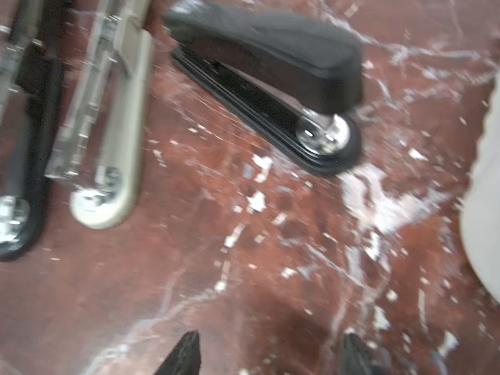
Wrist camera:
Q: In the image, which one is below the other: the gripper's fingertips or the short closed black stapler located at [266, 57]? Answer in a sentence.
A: The gripper's fingertips appear below the short closed black stapler located at [266, 57] in the image.
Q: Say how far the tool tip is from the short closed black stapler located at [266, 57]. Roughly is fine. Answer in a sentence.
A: The straight-line distance between the gripper tips and the short closed black stapler located at [266, 57] is 11 cm.
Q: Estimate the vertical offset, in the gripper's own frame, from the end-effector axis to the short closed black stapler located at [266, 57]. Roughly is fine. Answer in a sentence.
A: The TCP, moving up or down in the tool frame to center on the short closed black stapler located at [266, 57], needs to go 8 cm up.
